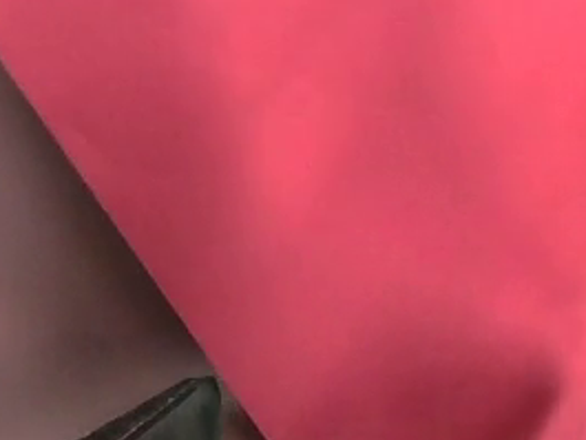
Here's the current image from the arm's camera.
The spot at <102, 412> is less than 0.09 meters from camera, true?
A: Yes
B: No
B
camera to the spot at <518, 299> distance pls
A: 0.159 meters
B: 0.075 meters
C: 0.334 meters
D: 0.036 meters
A
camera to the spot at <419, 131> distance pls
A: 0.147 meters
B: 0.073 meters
A
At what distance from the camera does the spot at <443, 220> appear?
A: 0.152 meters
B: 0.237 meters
A
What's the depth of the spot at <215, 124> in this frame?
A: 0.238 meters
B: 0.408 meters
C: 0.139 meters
C
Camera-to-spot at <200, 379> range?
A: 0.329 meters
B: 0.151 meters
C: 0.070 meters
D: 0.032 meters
B
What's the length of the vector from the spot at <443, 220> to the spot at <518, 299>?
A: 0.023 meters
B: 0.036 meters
A
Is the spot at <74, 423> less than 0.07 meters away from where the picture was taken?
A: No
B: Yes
A
